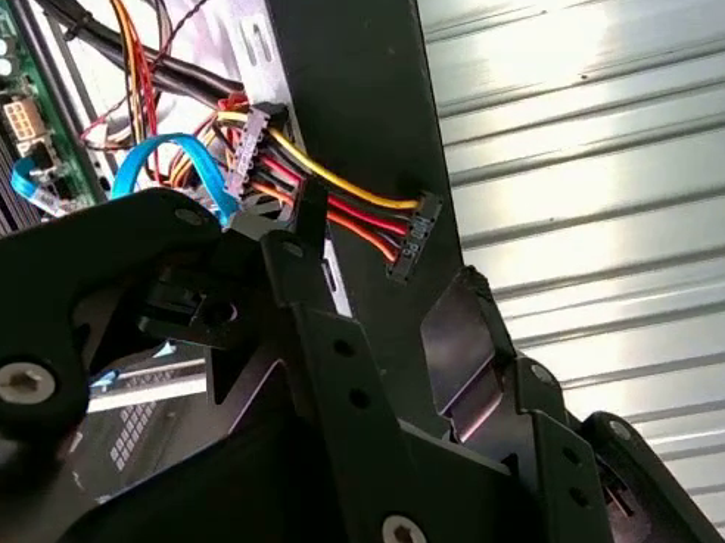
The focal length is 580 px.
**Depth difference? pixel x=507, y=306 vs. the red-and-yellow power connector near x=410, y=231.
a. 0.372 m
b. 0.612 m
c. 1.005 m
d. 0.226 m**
d

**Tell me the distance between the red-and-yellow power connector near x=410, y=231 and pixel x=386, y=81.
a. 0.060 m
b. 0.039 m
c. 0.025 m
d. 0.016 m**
b

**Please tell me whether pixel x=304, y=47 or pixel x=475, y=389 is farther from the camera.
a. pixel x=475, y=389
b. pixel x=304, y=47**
b

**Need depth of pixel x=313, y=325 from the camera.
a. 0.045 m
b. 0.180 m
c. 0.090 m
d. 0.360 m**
c

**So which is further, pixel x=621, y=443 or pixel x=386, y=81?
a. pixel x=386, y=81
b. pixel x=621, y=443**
a

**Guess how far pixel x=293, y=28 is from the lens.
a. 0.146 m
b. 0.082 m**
a

